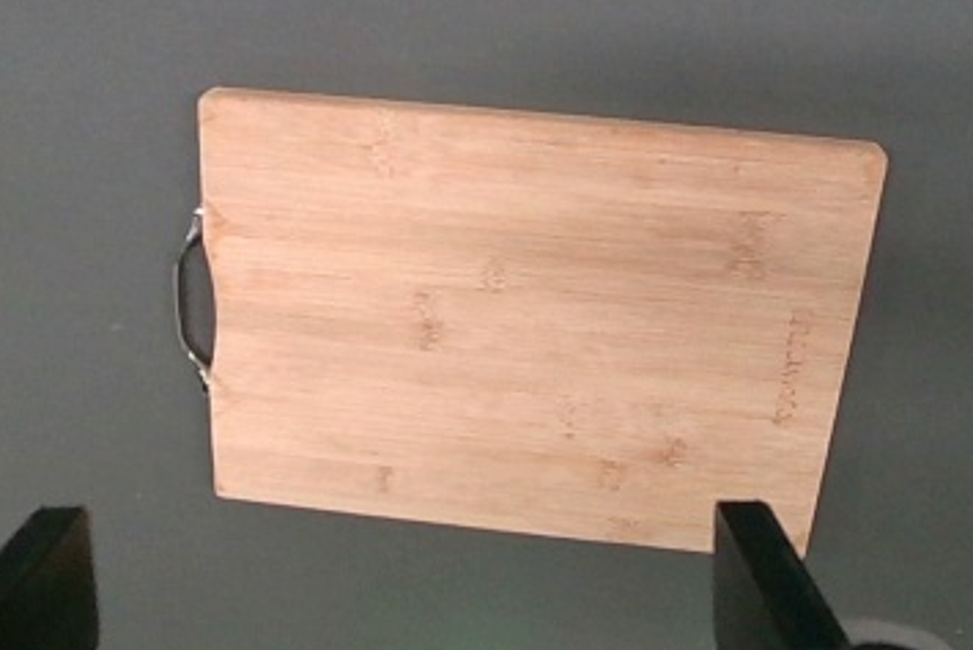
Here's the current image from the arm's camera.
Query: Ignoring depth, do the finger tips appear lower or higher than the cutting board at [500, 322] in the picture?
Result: Lower
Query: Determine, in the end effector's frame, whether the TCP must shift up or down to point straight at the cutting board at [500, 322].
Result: Down
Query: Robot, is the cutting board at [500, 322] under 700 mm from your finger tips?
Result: Yep
